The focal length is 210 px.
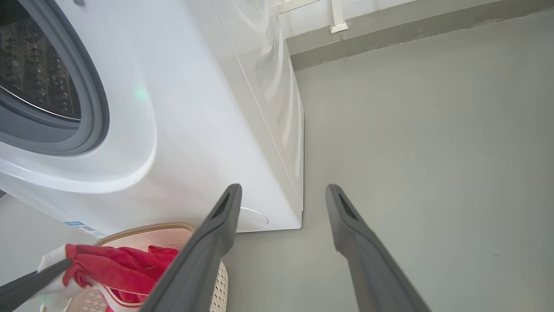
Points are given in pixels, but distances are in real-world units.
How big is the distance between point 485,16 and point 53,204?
149.9cm

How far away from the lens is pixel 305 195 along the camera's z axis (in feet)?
1.740

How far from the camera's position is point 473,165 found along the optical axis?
1.453 feet

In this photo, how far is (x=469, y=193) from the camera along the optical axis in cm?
40.9

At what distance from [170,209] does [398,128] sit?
600mm

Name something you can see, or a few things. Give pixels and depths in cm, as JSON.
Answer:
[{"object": "grey seal", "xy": [93, 99], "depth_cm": 25.9}, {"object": "steel drum", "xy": [39, 69], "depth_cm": 49.1}]

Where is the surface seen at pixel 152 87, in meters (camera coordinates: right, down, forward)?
(-0.130, -0.089, 0.223)

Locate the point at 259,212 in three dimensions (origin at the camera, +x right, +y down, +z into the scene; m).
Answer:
(-0.033, 0.076, 0.404)

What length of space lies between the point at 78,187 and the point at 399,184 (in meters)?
0.661

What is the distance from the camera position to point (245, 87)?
0.833 feet

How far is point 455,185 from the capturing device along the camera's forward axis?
1.409 ft

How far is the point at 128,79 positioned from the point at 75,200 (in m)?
0.355

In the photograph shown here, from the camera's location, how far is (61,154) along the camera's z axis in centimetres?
34.7

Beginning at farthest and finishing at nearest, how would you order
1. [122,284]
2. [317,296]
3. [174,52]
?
[317,296] → [122,284] → [174,52]

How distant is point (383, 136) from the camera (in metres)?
0.579

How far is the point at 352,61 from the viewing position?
0.902 meters

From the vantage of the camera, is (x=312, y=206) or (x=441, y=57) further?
(x=441, y=57)

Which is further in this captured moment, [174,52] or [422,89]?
[422,89]
